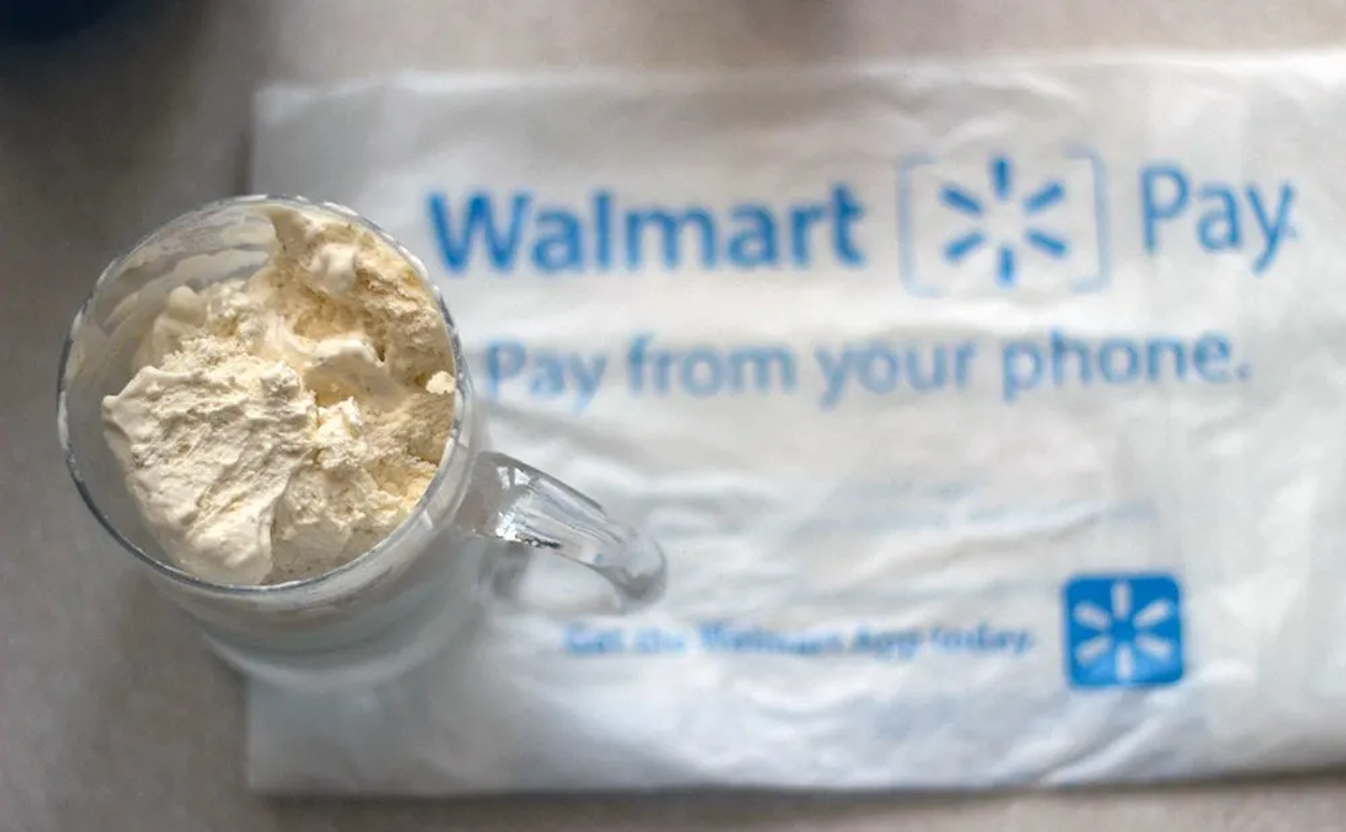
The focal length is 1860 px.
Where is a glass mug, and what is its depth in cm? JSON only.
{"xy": [391, 574], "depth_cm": 36.6}
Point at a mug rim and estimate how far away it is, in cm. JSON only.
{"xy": [360, 558], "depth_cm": 34.9}
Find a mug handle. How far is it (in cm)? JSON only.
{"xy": [559, 531], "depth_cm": 37.9}
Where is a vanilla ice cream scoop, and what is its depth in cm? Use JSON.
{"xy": [288, 407], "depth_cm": 34.4}
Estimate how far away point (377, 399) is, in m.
0.358
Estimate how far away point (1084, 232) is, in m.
0.437
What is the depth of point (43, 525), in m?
0.440
